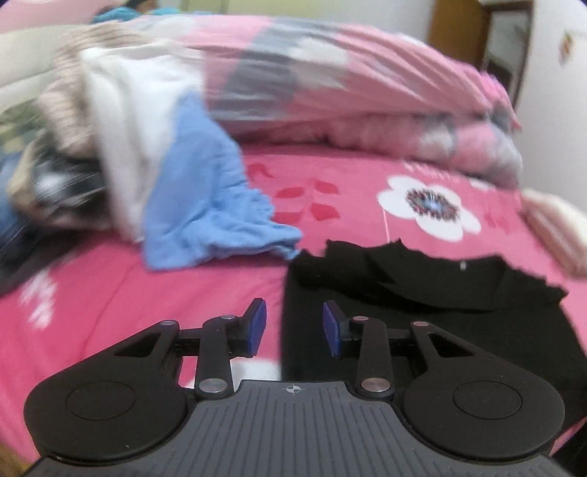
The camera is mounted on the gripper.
Input: I want to know how far the point at (x=261, y=217) is from the camera. Give it in centimeters. Leave out the unit.
Output: 32.0
Input: I want to know how far the point at (x=478, y=217) is from the camera. Give it in centimeters. Leave out the unit.
Output: 51.9
Input: I want to know how far the point at (x=265, y=254) is from the camera. Give it in centimeters. Leave out the unit.
Output: 30.3
Input: I want to know how far the point at (x=462, y=444) is from the camera. Give it in centimeters. Leave out the unit.
Output: 3.6
Input: I want to know how far the point at (x=349, y=135) is from the camera. Give it in centimeters. Leave out the unit.
Output: 63.3
Input: I want to know how far the point at (x=130, y=216) is from the camera. Give it in centimeters. Leave out the unit.
Output: 25.4
